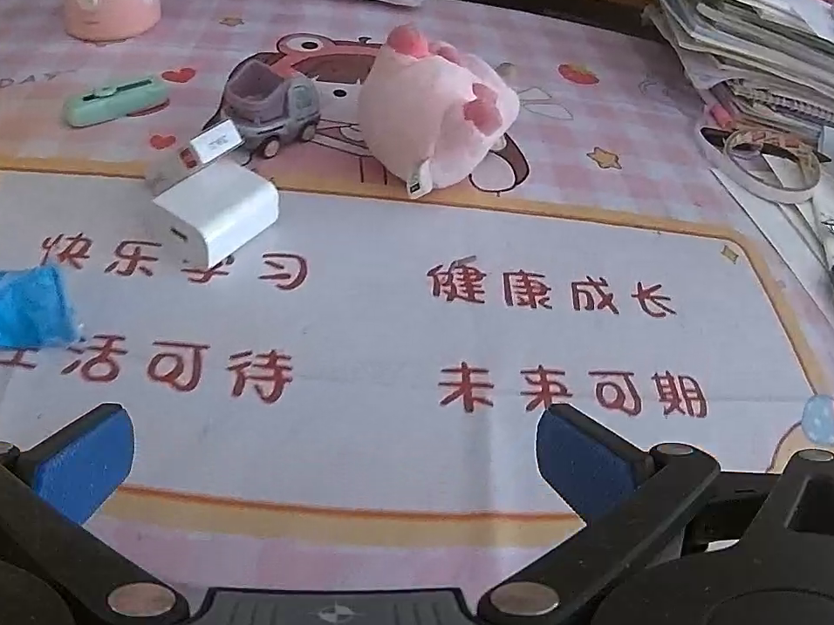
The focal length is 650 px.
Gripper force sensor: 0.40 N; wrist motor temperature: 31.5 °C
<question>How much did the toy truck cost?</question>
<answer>The photo can't show what the toy truck cost, so I can't tell.</answer>
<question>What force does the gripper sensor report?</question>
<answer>The gripper sensor reports a force of 0.40 N.</answer>
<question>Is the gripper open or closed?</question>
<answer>The gripper is open.</answer>
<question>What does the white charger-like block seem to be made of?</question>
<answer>Hard, smooth plastic</answer>
<question>Say the depth of the item @ (203,150). [mm] Answer in a sentence.</question>
<answer>The depth of the item @ (203,150) is 314 mm.</answer>
